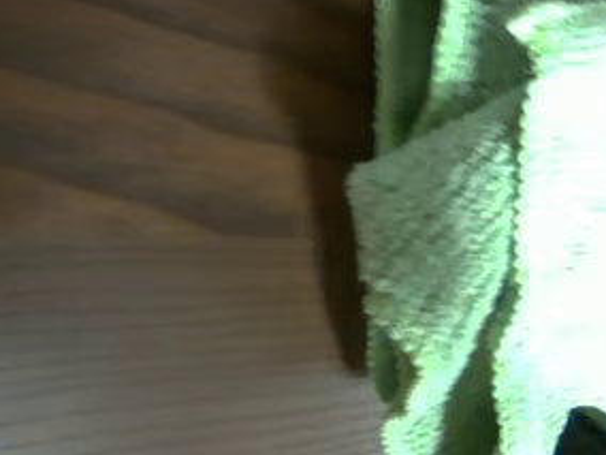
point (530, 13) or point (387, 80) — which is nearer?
point (530, 13)

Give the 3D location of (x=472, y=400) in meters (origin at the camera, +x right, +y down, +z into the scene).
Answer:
(0.034, 0.035, 0.144)

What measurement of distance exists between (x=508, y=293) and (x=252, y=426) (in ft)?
0.214

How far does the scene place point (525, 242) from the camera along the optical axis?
12.8 cm

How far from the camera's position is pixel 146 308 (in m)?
0.135

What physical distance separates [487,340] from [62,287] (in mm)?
80

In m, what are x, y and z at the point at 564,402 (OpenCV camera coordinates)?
(0.055, 0.037, 0.151)

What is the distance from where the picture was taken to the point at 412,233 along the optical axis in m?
0.128

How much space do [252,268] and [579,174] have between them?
0.067 metres

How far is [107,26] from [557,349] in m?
0.107

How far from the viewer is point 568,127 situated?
0.412ft

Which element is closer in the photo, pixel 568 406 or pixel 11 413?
pixel 11 413

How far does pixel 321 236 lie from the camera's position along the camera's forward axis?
0.157 metres

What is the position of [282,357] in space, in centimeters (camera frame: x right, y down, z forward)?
(-0.5, 2.9, 15.9)

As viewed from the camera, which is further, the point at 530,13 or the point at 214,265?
the point at 214,265

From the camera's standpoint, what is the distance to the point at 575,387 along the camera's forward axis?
0.499 feet

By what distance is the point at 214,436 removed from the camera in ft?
0.502

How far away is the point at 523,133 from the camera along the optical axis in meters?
0.119

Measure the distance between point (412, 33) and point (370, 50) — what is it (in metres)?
0.014

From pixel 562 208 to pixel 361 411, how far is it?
0.076 m

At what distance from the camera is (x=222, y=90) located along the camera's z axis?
0.436 feet
